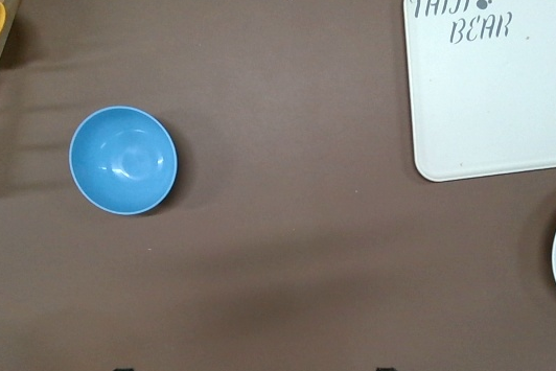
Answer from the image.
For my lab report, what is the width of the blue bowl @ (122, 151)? 133 mm
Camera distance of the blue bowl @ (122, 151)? 537 mm
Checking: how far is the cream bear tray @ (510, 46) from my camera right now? 531 mm
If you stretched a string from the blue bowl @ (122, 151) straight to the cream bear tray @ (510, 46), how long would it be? 532 mm
